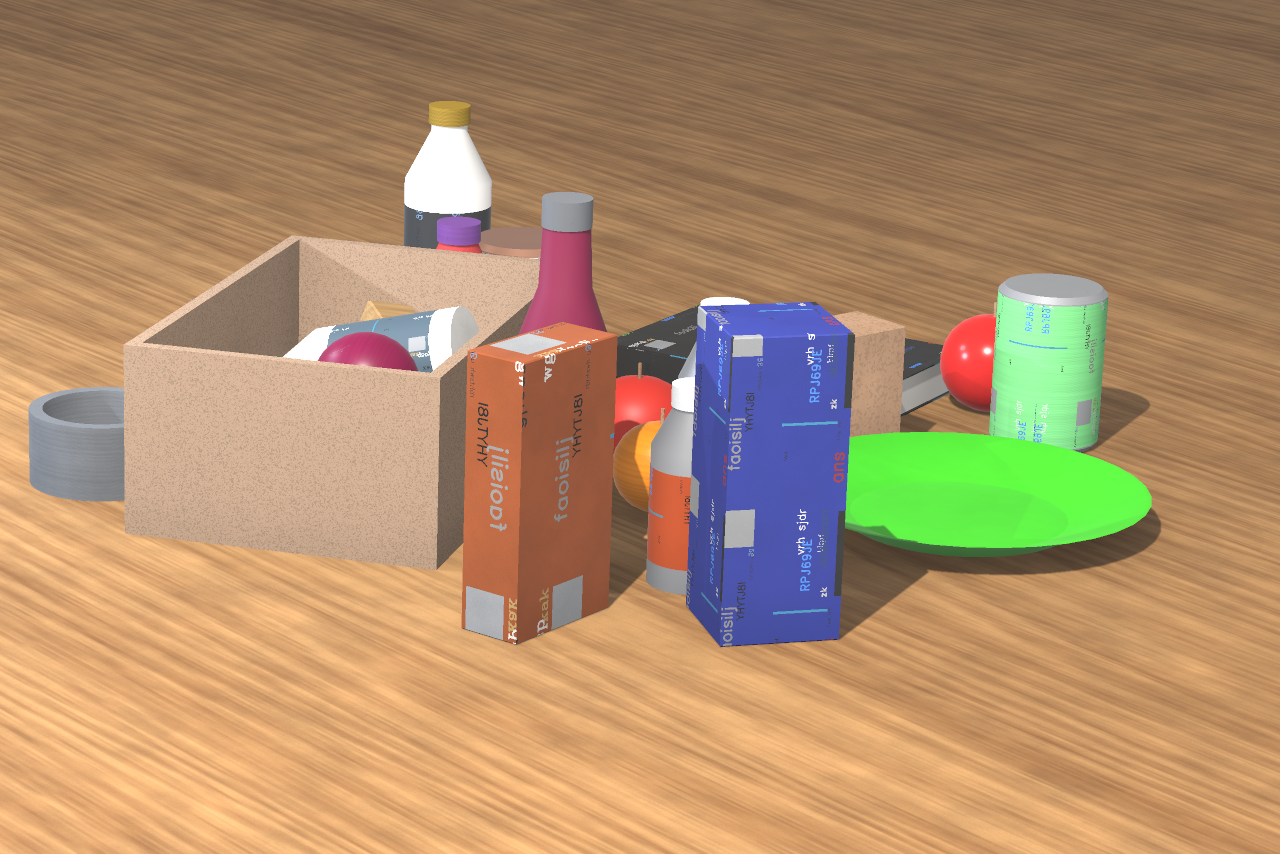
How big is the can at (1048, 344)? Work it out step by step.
Actual span: about 11.6 cm
Edge pixels: (1042, 442), (1054, 274)
Span in pixels = sqrt((1054 - 1042)^2 + (442 - 274)^2) = 168 px
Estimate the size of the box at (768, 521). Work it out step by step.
Actual span: about 19.4 cm
Edge pixels: (763, 643), (777, 303)
Span in pixels = sqrt((777 - 763)^2 + (643 - 303)^2) = 340 px
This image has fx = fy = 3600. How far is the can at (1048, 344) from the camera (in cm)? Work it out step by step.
Depth = focal length * actual span / span in pixels = 3600 * 11.6 / 168 = 248.6 cm
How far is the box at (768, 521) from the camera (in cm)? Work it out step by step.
Depth = focal length * actual span / span in pixels = 3600 * 19.4 / 340 = 205.4 cm
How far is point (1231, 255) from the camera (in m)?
3.00
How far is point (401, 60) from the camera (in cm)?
368.5
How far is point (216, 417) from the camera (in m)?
2.17
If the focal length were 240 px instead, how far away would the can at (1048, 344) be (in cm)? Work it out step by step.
Depth = focal length * actual span / span in pixels = 240 * 11.6 / 168 = 16.6 cm
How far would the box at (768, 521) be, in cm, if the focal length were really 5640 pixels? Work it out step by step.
Depth = focal length * actual span / span in pixels = 5640 * 19.4 / 340 = 321.8 cm
